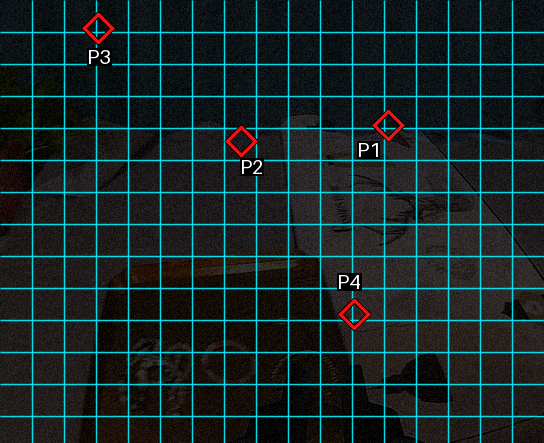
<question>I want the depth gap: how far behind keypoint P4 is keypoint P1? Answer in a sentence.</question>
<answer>The front-to-back separation from keypoint P4 back to keypoint P1 is 42 centimetres.</answer>
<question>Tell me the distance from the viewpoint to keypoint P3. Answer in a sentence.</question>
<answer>Keypoint P3 sits 59 centimetres from the camera.</answer>
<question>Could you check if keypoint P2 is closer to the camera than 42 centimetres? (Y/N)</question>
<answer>N</answer>
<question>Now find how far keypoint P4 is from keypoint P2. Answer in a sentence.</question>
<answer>Between keypoint P2 and keypoint P4, the distance is 48 centimetres.</answer>
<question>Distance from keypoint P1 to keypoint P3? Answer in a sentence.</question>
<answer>A straight line from keypoint P3 to keypoint P1 would be 64 centimetres long.</answer>
